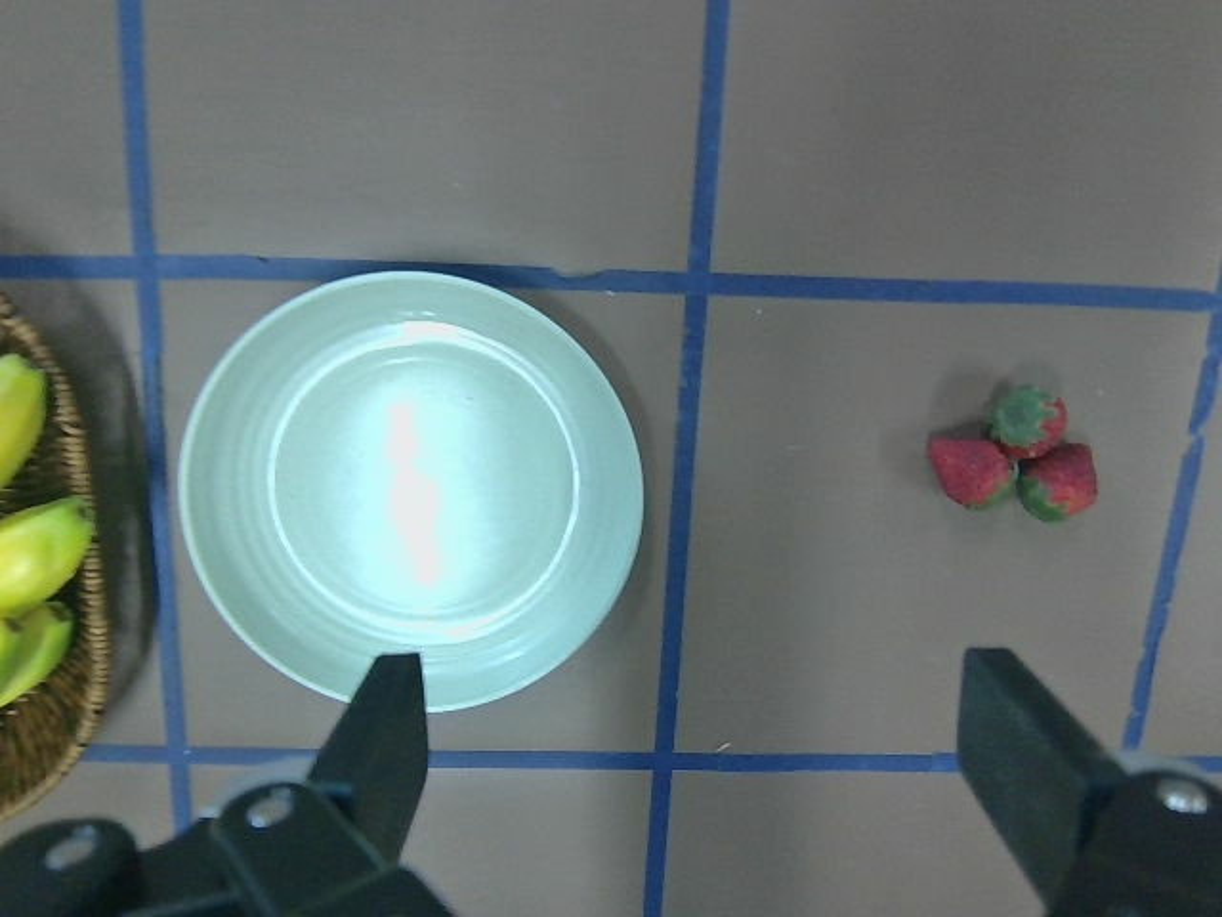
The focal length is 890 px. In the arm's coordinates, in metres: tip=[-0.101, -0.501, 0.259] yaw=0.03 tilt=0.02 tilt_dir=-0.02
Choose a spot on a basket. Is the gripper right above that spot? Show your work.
Basket: at (48, 725)
Spot straight below the gripper: (650, 426)
Error right in the picture ≈ -0.276 m
Error up in the picture ≈ -0.127 m
Picture right, in the arm's axes = (cos(yaw), sin(yaw)) = (cos(0.03), sin(0.03)) = (1.000, 0.030)
Picture up, in the arm's axes = (-sin(yaw), cos(yaw)) = (-0.030, 1.000)
Move = error right * picture right + error up * picture up = -0.276 * (1.000, 0.030) + (-0.127) * (-0.030, 1.000) = (-0.272, -0.135) m
Goal = tip + move = (-0.101, -0.501) + (-0.272, -0.135) = (-0.373, -0.636) m
Length of the move = sqrt((-0.272)^2 + (-0.135)^2) = 0.304 m
Lined up (within 0.02 m)? 0.304 >= 0.02, so no
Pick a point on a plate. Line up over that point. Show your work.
Plate: at (409, 469)
Spot straight below the gripper: (650, 426)
Error right in the picture ≈ -0.109 m
Error up in the picture ≈ -0.016 m
Picture right, in the arm's axes = (cos(yaw), sin(yaw)) = (cos(0.03), sin(0.03)) = (1.000, 0.030)
Picture up, in the arm's axes = (-sin(yaw), cos(yaw)) = (-0.030, 1.000)
Move = error right * picture right + error up * picture up = -0.109 * (1.000, 0.030) + (-0.016) * (-0.030, 1.000) = (-0.109, -0.019) m
Goal = tip + move = (-0.101, -0.501) + (-0.109, -0.019) = (-0.210, -0.520) m
Length of the move = sqrt((-0.109)^2 + (-0.019)^2) = 0.111 m
Lined up before the move (within 0.02 m)? 0.111 >= 0.02, so no
